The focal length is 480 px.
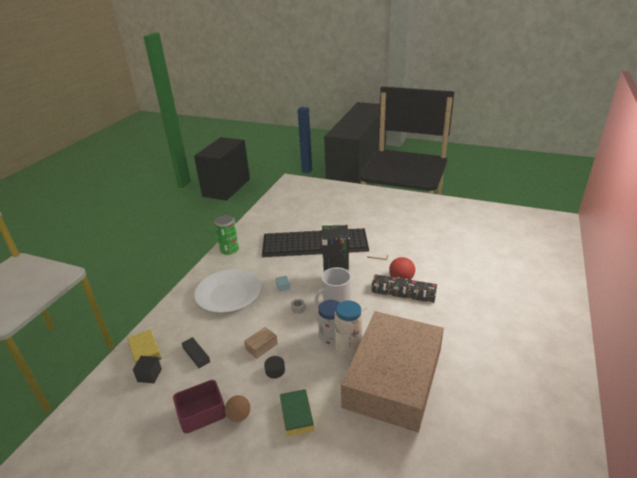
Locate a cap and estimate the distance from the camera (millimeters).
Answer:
(275, 366), 1159 millimeters

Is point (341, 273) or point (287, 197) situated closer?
point (341, 273)

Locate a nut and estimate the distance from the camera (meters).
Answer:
(296, 308), 1.341 meters

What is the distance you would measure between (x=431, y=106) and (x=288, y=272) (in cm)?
165.7

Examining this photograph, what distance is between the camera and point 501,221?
1703mm

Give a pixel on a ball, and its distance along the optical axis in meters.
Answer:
(237,408), 1.036 meters

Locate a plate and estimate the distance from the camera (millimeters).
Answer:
[228,290], 1444 millimeters

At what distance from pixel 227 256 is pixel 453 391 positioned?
84.1cm

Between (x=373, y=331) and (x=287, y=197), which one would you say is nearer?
(x=373, y=331)

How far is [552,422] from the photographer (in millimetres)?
1031

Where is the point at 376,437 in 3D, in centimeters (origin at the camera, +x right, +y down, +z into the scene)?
(12.4, 42.5, 101.9)

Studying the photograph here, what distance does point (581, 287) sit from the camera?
139.3 cm

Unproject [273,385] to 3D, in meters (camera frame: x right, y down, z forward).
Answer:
(-0.108, 0.353, 1.144)

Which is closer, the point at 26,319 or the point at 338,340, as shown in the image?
the point at 338,340

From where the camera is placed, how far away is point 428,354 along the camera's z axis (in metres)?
1.10

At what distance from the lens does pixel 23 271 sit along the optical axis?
6.789 ft

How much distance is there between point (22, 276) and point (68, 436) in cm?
125.2

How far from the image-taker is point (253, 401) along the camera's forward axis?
3.644 ft

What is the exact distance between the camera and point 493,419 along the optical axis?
104.4 cm

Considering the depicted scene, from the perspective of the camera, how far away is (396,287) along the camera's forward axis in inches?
54.02

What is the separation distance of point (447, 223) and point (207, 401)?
1034mm
